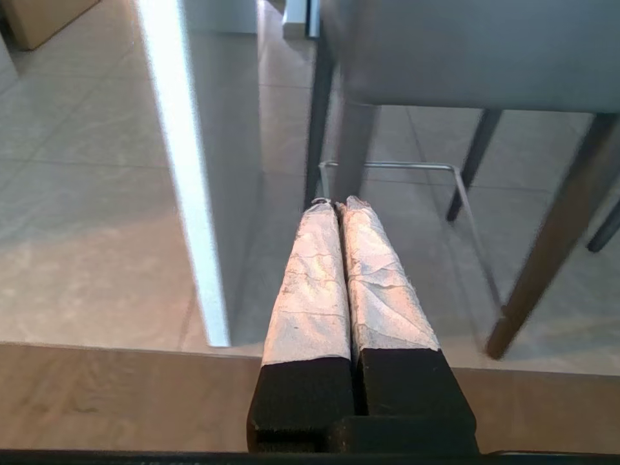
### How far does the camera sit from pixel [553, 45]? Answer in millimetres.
The depth is 416 millimetres.

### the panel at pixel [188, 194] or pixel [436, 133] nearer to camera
The panel at pixel [188, 194], I think.

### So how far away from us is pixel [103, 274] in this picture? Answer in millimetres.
Its depth is about 903 millimetres.

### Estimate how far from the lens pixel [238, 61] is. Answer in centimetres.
That's 72 centimetres.

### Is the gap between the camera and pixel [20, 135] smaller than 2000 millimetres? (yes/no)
Yes.

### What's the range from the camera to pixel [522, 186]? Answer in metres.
Pixel [522, 186] sits about 1.25 metres away.

